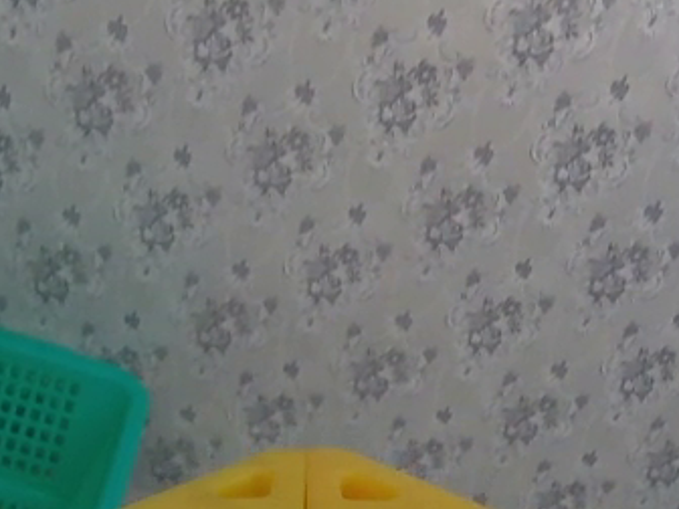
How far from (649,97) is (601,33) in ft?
0.17

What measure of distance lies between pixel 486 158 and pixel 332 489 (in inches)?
16.85

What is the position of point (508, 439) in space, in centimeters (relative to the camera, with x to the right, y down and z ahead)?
(12.2, 13.4, 59.6)

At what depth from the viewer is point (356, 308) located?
0.54m

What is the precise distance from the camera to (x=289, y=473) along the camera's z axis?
0.08 m

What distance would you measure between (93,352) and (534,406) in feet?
1.03

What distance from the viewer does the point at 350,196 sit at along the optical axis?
50.2 cm

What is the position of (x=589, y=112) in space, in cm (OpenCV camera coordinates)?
(14.8, -8.5, 47.7)

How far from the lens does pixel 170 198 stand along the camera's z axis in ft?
1.65

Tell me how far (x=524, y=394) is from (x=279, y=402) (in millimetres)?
174

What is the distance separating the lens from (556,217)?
51.0 centimetres

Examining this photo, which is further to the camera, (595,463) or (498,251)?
(595,463)

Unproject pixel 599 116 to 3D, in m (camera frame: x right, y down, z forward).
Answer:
(0.155, -0.083, 0.478)

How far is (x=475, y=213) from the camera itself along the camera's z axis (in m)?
0.51

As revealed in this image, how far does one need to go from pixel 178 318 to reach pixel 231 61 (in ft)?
0.61

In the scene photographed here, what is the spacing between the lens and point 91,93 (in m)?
0.47

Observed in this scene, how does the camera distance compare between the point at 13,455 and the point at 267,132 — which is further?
the point at 13,455

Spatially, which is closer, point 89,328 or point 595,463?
point 89,328

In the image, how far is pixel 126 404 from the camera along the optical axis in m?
0.54

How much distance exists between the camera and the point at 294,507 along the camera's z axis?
7.6 centimetres

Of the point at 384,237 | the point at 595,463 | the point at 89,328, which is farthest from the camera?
the point at 595,463

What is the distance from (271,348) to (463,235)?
15.4 centimetres

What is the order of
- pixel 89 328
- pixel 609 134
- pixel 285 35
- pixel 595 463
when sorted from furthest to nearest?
pixel 595 463 → pixel 89 328 → pixel 609 134 → pixel 285 35
